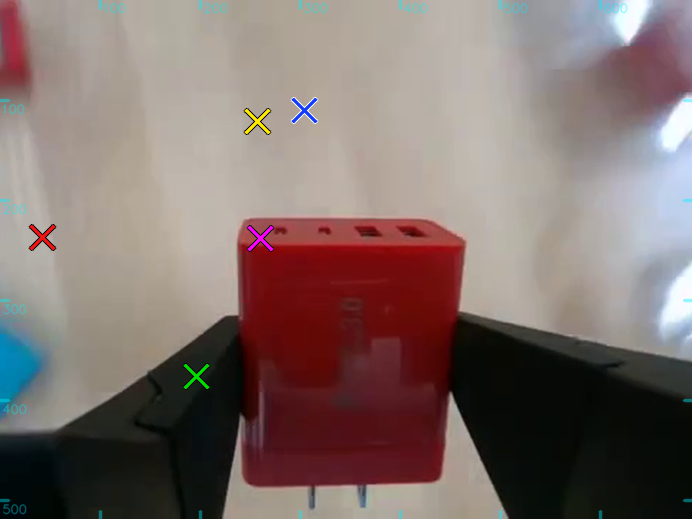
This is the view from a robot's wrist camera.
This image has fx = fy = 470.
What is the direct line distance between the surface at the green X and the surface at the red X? 154 millimetres
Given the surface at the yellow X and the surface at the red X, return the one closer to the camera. the surface at the red X
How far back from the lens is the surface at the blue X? 237 millimetres
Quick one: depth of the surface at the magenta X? 92 millimetres
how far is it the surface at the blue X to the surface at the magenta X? 162 millimetres
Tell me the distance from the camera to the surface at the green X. 71 millimetres
